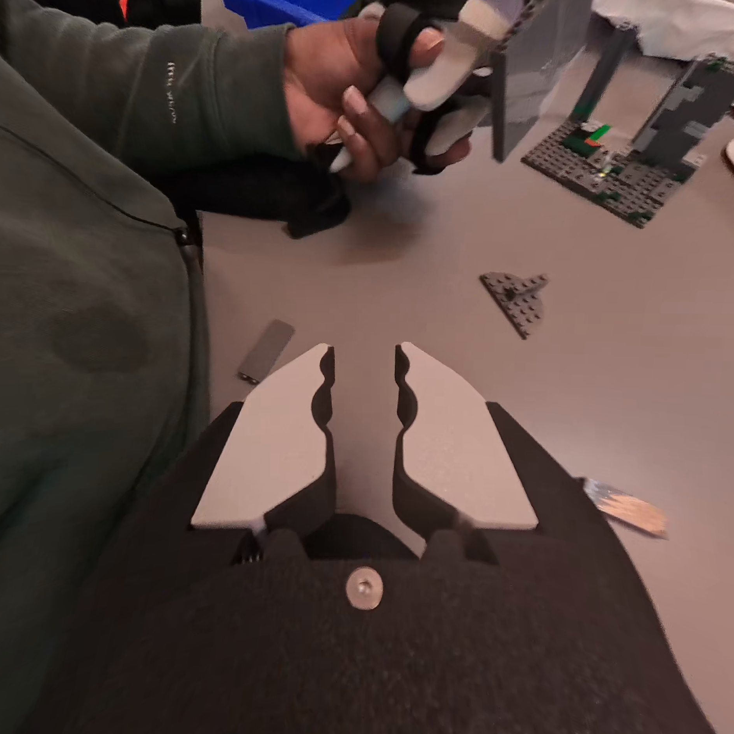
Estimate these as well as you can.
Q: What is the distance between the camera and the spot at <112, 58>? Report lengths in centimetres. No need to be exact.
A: about 23 centimetres
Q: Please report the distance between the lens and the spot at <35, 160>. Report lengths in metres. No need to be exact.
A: about 0.16 metres
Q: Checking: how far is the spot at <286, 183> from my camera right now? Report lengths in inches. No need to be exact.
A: about 11 inches
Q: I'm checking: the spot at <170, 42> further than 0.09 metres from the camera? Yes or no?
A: yes
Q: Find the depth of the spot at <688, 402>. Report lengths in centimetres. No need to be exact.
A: about 22 centimetres
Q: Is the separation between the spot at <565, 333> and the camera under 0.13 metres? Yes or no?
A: no
